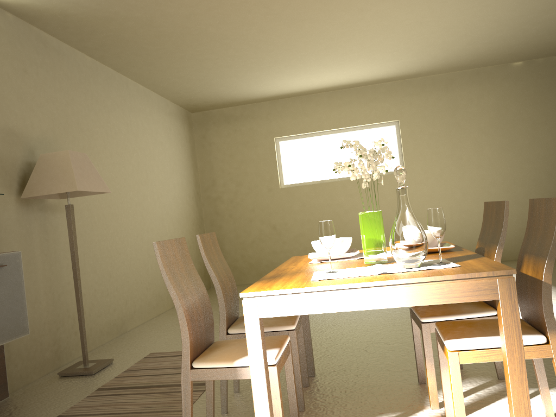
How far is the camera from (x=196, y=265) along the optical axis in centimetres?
758

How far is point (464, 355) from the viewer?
195cm

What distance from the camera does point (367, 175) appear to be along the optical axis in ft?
7.59

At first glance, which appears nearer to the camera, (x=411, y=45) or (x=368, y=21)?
(x=368, y=21)

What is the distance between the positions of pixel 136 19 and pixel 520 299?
387 cm

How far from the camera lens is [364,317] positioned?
466 centimetres

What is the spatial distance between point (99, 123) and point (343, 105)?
402 cm

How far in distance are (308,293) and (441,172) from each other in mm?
6257

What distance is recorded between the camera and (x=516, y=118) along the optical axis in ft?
24.0

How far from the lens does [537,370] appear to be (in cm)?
221

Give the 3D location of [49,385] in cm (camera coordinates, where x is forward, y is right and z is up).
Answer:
(362, -172, -133)

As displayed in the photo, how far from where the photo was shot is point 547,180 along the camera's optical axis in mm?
7247

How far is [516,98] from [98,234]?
6.27 metres

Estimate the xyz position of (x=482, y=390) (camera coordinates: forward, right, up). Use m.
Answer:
(2.62, 1.11, -0.99)

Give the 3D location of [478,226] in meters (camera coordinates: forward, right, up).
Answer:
(7.42, 3.09, -0.28)

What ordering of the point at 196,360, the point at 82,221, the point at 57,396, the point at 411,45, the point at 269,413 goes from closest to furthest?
the point at 269,413, the point at 196,360, the point at 57,396, the point at 82,221, the point at 411,45

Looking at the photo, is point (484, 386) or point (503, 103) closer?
point (484, 386)

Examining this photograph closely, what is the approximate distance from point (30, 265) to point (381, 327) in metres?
2.99

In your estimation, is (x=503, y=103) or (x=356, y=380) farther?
(x=503, y=103)

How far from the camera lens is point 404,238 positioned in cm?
194

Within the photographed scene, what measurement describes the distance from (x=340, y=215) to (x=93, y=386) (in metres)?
5.04

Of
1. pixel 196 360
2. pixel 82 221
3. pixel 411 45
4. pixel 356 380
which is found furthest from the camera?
pixel 411 45

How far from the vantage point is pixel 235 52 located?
554cm
